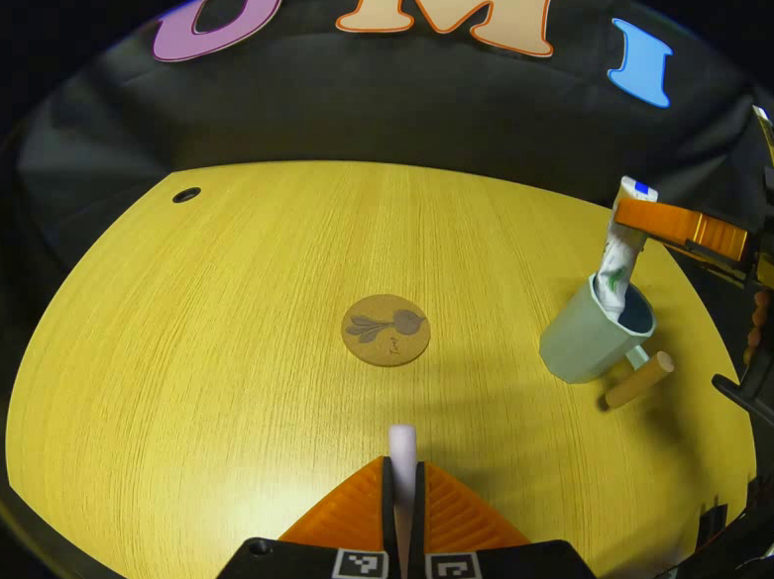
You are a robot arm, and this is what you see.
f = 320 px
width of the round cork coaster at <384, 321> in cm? About 9.2 cm, judging by the image.
